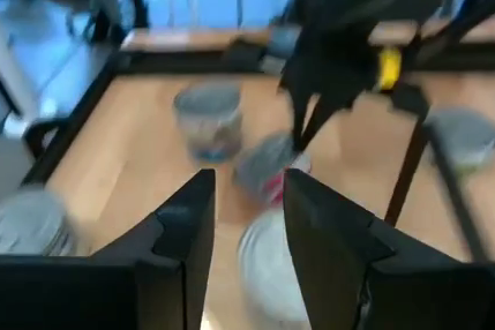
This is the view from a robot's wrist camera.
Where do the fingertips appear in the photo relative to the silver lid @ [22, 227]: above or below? above
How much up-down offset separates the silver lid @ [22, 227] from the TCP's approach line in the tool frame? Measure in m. down: 0.132 m
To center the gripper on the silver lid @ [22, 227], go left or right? left
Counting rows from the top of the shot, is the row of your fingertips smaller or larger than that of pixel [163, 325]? smaller
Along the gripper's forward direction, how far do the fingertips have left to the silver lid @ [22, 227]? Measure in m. approx. 0.168 m
